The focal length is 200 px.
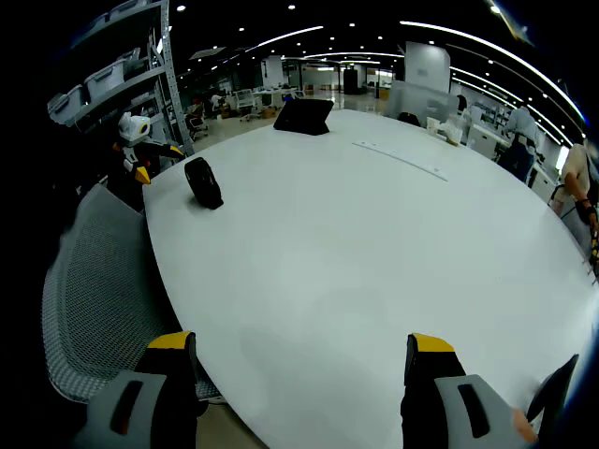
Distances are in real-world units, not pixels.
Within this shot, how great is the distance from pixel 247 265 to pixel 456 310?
27.8cm

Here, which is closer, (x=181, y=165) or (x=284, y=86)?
(x=181, y=165)

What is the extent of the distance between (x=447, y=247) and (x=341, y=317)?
205mm

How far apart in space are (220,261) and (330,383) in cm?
20.7

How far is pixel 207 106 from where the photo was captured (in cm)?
322.5

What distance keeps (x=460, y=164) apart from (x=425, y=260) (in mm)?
520

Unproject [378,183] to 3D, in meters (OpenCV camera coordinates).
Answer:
(0.158, -0.108, 0.373)

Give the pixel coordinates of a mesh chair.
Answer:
(94,282)

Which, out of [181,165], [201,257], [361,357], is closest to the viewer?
[361,357]

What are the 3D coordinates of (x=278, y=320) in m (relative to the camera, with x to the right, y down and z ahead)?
(-0.024, 0.089, 0.197)

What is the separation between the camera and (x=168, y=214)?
0.36m

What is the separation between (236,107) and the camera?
3.22 m

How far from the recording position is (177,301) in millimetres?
217

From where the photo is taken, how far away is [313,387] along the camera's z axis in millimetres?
145

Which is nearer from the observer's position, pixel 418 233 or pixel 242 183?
pixel 418 233

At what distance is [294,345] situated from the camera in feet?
0.58

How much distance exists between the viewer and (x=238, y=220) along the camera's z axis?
0.32 meters

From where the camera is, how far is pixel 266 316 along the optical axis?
20.1 centimetres
